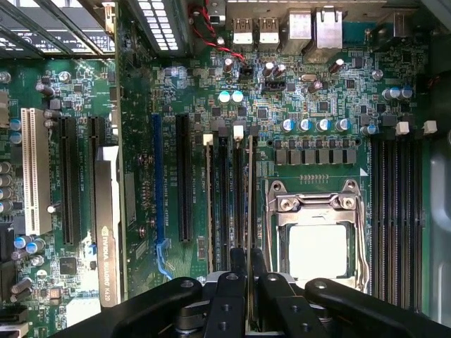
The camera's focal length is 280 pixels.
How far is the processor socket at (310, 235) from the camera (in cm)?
20.9
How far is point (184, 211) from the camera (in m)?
0.199
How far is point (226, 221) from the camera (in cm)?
20.2
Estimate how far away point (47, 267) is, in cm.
20.0
